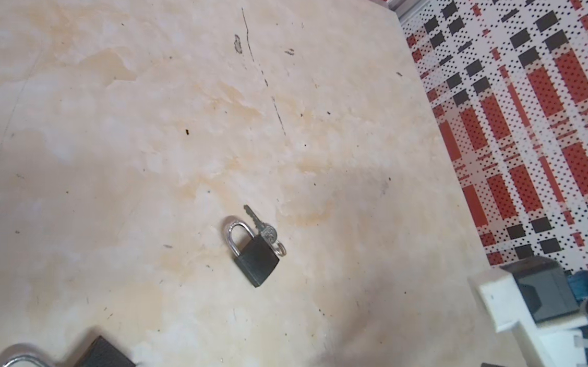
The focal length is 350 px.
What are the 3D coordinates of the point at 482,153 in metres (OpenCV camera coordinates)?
(0.305, -0.043, 0.636)

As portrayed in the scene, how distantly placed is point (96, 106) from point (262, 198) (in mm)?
152

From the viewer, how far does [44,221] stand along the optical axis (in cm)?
20.0

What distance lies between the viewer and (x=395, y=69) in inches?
23.12

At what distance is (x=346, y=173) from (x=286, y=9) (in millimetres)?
208

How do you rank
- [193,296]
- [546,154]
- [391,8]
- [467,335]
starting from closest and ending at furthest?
[193,296] → [467,335] → [546,154] → [391,8]

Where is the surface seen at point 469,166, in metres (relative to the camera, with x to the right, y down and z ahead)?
(0.292, -0.024, 0.650)

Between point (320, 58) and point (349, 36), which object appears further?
point (349, 36)

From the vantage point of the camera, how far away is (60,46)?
24.8 cm

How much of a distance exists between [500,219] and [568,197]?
3.52 inches

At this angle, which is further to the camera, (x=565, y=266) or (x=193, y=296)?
(x=565, y=266)

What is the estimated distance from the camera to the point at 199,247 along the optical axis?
0.864 feet

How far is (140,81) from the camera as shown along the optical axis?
0.283 m

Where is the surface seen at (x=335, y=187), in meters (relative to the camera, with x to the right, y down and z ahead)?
(0.042, 0.005, 0.394)

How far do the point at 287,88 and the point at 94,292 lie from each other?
11.07 inches

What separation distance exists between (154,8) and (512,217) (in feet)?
1.915

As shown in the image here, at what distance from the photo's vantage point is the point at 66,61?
248 millimetres

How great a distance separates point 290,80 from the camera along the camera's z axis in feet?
1.346

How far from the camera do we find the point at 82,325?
193 mm

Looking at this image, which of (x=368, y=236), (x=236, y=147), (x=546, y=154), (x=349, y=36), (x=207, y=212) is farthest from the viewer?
(x=546, y=154)

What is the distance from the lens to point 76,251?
0.677 feet

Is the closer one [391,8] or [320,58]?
[320,58]

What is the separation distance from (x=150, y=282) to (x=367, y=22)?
1.658 feet
